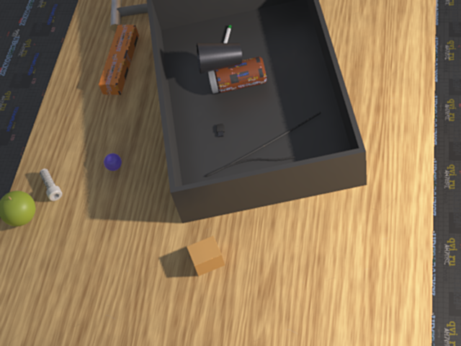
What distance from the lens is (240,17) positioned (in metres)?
2.039

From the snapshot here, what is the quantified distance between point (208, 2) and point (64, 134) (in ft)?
1.593

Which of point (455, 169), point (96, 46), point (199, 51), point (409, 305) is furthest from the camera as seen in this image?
point (455, 169)

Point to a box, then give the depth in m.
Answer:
(119, 60), 1.968 m

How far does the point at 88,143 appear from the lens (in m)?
1.881

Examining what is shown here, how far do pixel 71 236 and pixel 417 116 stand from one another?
2.632ft

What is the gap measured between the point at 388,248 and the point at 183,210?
426mm

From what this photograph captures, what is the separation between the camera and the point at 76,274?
1.681 m

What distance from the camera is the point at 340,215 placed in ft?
5.469

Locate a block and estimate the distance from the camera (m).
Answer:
[206,256], 1.608 m

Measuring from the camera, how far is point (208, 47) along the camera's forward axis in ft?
5.947

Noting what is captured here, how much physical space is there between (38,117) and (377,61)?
0.823 m

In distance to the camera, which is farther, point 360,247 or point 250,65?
point 250,65

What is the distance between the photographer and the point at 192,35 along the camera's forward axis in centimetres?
202.8

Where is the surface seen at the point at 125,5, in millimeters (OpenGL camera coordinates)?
(-278, 445, -2135)

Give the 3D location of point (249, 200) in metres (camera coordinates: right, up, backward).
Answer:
(0.040, -0.058, -1.682)

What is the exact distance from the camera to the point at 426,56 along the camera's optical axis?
1.876m

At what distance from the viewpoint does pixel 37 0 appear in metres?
3.561

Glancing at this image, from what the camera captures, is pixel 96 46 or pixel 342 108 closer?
pixel 342 108
